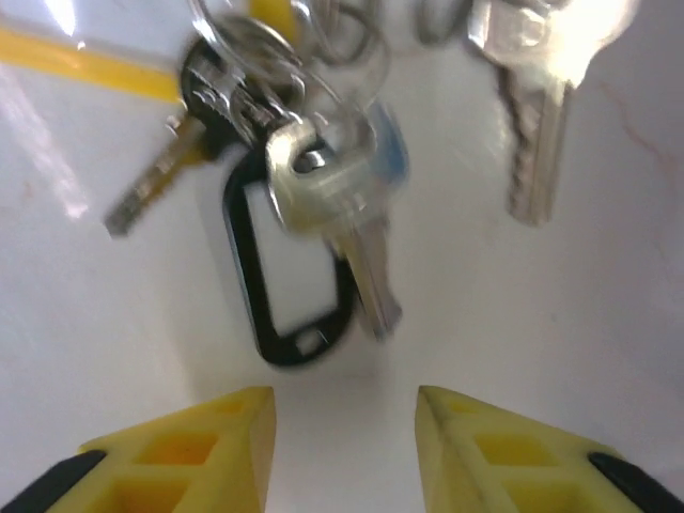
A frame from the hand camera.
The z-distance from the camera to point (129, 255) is 74 mm.
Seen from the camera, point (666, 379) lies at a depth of 132 mm.
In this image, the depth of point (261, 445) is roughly 82 mm.
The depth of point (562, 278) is 99 mm.
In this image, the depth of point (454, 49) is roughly 67 mm.
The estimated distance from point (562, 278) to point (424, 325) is 35 mm.
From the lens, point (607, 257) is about 98 mm away.
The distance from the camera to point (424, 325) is 98 mm.
